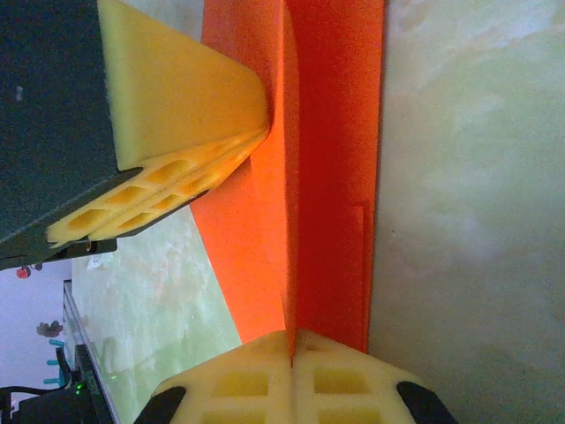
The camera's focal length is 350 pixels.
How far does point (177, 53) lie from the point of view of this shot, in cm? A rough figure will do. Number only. 7
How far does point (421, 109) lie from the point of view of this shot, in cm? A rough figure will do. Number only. 7
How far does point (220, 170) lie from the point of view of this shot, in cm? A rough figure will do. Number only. 10
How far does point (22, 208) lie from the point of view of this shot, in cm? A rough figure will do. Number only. 7
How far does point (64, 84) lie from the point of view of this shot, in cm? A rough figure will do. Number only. 7
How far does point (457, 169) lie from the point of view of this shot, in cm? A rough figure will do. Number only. 7
